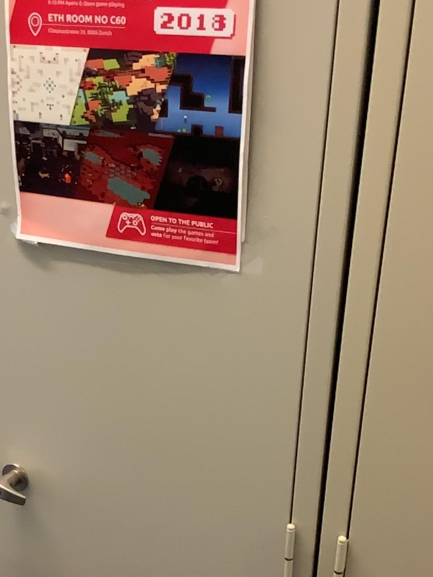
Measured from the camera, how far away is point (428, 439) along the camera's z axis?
966 millimetres

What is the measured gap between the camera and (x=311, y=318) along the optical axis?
0.99 m

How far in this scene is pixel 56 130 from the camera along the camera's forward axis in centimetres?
104

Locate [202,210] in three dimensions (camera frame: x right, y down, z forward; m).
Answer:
(-0.02, -0.09, 1.00)

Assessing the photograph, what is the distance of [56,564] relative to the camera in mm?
1232

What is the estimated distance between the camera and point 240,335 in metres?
1.03

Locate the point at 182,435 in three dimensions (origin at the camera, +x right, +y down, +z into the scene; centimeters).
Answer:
(-4, 18, 109)

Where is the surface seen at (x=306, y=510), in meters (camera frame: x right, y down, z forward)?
(0.11, 0.26, 1.05)

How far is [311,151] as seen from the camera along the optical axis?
94 cm

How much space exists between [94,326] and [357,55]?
1.47 ft

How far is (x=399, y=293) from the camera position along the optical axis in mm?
940

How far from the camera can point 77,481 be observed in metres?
1.18

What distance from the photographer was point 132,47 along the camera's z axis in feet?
3.21
